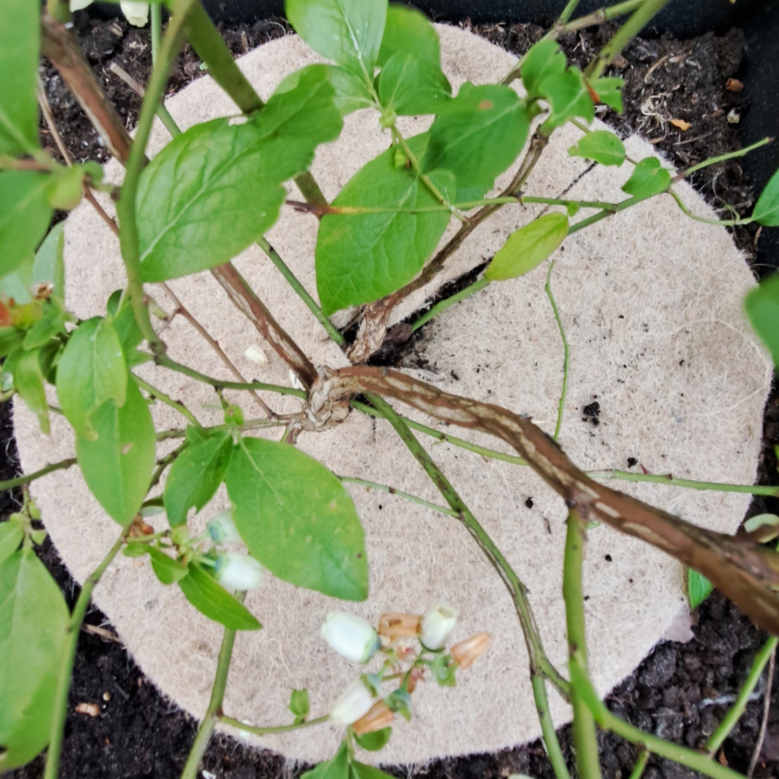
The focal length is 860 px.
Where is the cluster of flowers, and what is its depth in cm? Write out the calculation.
Position in the image: (397, 652)
Endpoints: (331, 708), (487, 633)
Apparent size = √((487 − 331)² + (708 − 633)²) = 173 px
True size ≈ 3.4 cm
Depth = focal length × true size ÷ apparent size = 860 × 3.4 ÷ 173 = 16.9 cm
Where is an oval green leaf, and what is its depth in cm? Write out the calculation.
Position in the image: (379, 235)
Endpoints: (325, 311), (426, 137)
Apparent size = √((426 − 325)² + (311 − 137)²) = 201 px
True size ≈ 4.5 cm
Depth = focal length × true size ÷ apparent size = 860 × 4.5 ÷ 201 = 19.3 cm
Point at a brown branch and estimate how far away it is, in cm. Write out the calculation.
Position in the image: (438, 262)
Endpoints: (349, 357), (549, 138)
Apparent size = √((549 − 349)² + (357 − 138)²) = 297 px
True size ≈ 8.5 cm
Depth = focal length × true size ÷ apparent size = 860 × 8.5 ÷ 297 = 24.6 cm
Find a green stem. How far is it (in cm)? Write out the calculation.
Position in the image: (483, 544)
Endpoints: (373, 394), (567, 691)
Apparent size = √((567 − 373)² + (691 − 394)²) = 355 px
True size ≈ 8.2 cm
Depth = focal length × true size ÷ apparent size = 860 × 8.2 ÷ 355 = 19.9 cm
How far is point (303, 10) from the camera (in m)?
0.174
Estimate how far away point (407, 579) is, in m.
0.285
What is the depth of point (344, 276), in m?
0.195
